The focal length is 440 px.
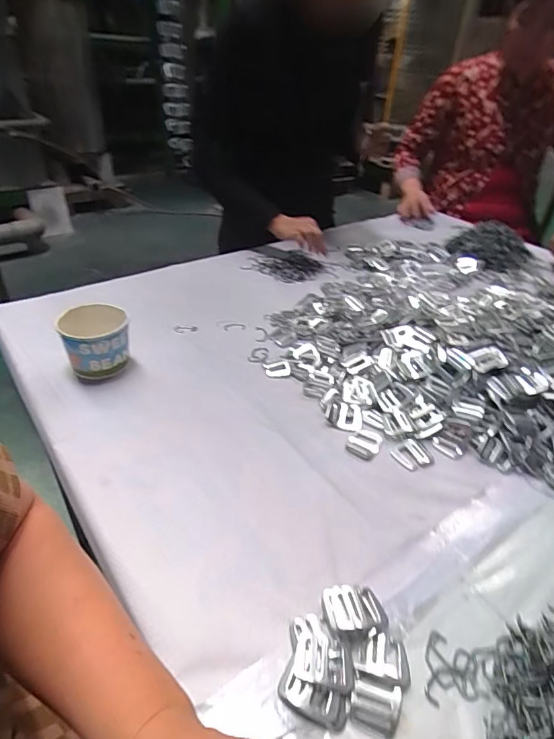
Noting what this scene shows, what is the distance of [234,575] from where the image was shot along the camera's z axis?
16.07 inches

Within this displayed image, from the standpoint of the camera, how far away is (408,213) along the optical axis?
1.196 meters

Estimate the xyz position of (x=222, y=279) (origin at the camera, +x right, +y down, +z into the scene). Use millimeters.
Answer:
(-113, -185, 912)

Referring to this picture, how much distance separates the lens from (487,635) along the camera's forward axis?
14.71 inches

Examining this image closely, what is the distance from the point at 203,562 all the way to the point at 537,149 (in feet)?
4.970

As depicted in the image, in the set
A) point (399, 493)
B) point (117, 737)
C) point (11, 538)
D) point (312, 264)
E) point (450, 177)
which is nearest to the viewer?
point (117, 737)

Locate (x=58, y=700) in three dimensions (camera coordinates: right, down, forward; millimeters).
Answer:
(-122, 184, 246)

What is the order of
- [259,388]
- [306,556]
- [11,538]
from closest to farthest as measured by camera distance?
[11,538] < [306,556] < [259,388]

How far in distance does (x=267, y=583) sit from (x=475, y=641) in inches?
7.10

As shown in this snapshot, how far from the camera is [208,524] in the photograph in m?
0.450

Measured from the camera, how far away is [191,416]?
578 mm

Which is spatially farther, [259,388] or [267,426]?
[259,388]

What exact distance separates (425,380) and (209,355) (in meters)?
0.319

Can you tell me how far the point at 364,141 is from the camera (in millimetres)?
947

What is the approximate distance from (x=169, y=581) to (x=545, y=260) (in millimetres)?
1088

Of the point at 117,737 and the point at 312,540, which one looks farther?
the point at 312,540

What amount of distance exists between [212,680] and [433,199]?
141.2 centimetres

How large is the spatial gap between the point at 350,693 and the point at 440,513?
0.205 m

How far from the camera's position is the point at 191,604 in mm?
384

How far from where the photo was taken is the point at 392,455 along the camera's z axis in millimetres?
532

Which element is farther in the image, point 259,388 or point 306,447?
point 259,388

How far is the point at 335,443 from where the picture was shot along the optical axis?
0.543 m

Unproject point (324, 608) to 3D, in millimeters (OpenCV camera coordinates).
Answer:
(41, 206, 383)
